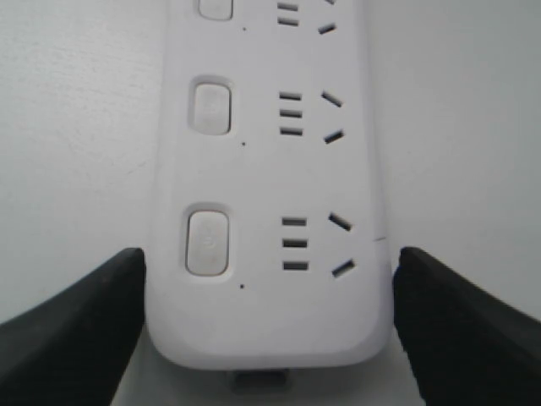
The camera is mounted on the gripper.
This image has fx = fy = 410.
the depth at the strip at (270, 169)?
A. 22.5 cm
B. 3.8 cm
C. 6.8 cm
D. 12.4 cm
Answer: D.
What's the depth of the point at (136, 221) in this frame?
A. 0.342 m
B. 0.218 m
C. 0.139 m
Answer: C.
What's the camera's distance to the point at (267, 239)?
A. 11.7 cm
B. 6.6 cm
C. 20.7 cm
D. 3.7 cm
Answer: A.
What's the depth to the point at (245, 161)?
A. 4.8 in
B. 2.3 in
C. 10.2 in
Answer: A.
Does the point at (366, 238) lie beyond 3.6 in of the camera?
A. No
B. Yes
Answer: B.
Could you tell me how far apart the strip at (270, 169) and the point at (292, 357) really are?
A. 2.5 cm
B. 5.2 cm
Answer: B.
